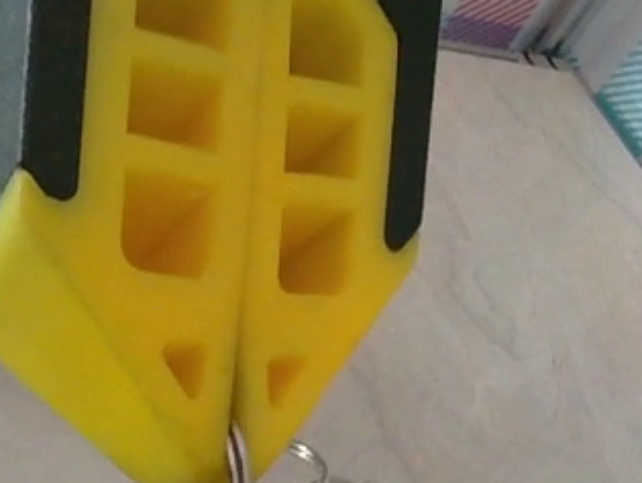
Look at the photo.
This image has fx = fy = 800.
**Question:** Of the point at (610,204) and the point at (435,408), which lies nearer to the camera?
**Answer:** the point at (435,408)

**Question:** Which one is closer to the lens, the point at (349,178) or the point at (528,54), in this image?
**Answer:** the point at (349,178)

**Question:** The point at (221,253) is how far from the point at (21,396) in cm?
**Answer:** 30.0 cm

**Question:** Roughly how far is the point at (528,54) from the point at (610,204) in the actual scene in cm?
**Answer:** 25.1 cm

